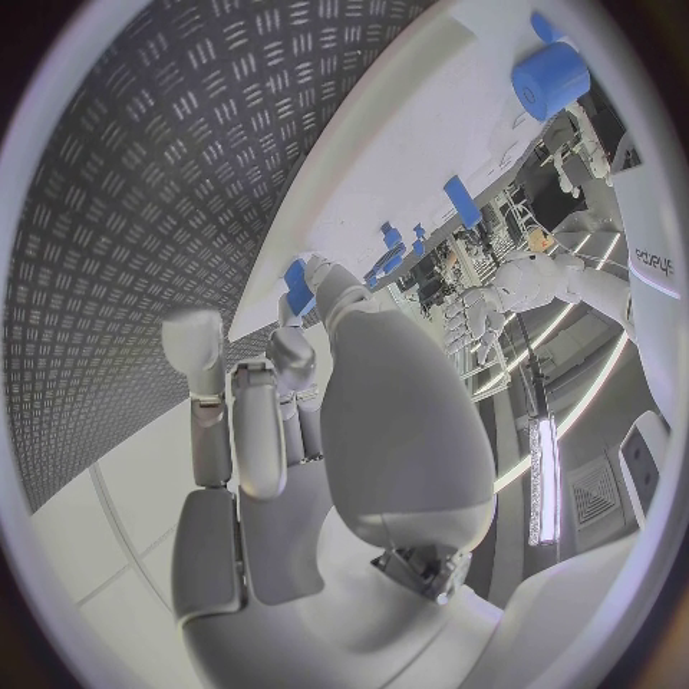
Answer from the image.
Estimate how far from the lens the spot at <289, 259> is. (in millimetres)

about 125 mm

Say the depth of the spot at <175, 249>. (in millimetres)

about 64 mm

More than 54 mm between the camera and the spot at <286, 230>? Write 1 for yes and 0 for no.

1

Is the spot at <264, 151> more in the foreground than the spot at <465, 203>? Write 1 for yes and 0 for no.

1

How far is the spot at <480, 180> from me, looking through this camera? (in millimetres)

about 212 mm

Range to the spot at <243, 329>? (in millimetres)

about 189 mm

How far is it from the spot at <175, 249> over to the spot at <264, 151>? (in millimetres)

about 51 mm

